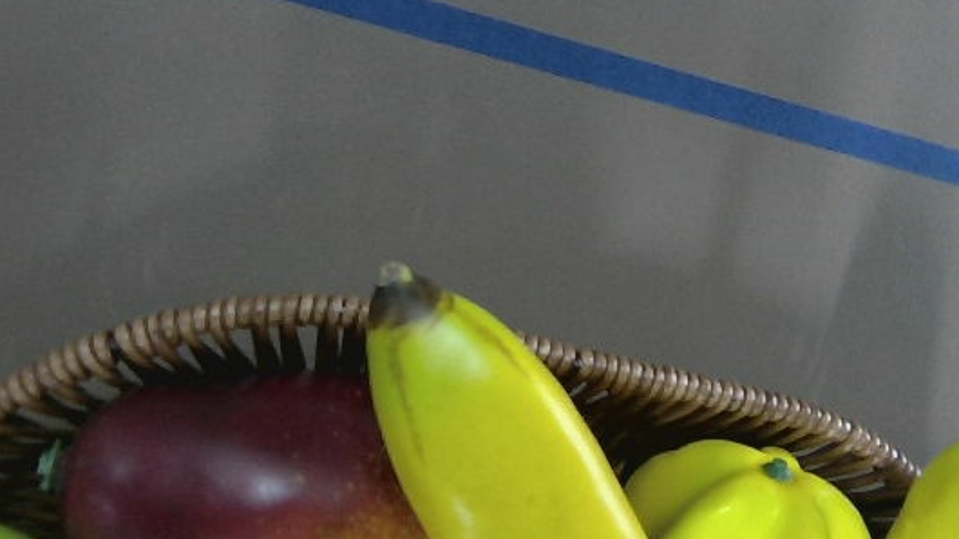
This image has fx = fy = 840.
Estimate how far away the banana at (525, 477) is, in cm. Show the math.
Actual span ≈ 3.4 cm
Edges: (428, 532), (596, 439)
Span in pixels = √((596 - 428)² + (532 - 439)²) = 192 px
Depth = focal length · actual span / span in pixels = 840 · 3.4 / 192 = 14.9 cm
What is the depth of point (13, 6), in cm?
20.4
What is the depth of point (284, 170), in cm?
22.1
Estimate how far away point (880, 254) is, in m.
0.256
